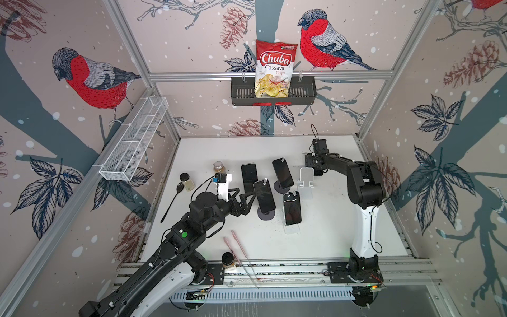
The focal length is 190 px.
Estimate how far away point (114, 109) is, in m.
0.769
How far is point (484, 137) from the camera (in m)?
0.570
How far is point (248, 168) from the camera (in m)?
0.889
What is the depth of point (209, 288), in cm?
71.5
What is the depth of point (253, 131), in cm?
126.3
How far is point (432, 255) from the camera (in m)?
0.793
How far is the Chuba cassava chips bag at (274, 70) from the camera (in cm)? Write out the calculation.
Real size ≈ 16.7 cm
Endpoints: (255, 68), (292, 72)
Apparent size = √((292 − 255)² + (72 − 68)²) = 37 px
Depth = focal length × real size / apparent size = 190 × 16.7 / 37 = 85.8 cm
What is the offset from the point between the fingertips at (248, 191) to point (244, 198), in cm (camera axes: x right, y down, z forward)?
-0.7, -0.1, -10.1
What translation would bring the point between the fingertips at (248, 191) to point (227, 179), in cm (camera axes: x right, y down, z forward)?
-6.4, -5.7, -7.6
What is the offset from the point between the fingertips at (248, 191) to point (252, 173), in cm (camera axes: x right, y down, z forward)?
0.8, -4.9, 18.3
